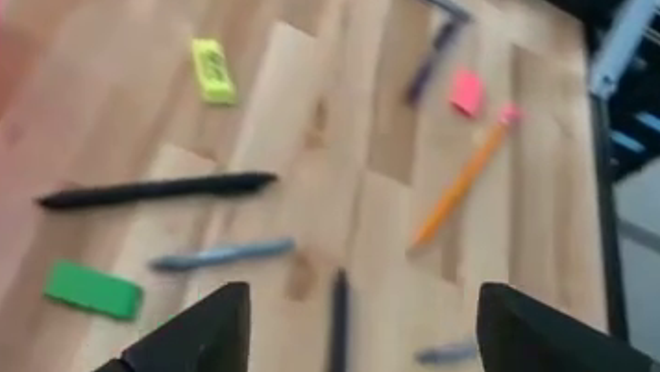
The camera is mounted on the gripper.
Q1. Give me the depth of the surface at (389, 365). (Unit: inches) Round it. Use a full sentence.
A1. The surface at (389, 365) appears at a camera distance of 15 in.

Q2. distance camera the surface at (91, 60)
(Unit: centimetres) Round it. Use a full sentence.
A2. Measured from the camera, the surface at (91, 60) is 38 cm away.

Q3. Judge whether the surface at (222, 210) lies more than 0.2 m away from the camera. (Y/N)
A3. Y

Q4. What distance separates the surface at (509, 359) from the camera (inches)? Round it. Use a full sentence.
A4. The depth of the surface at (509, 359) is 4 in.

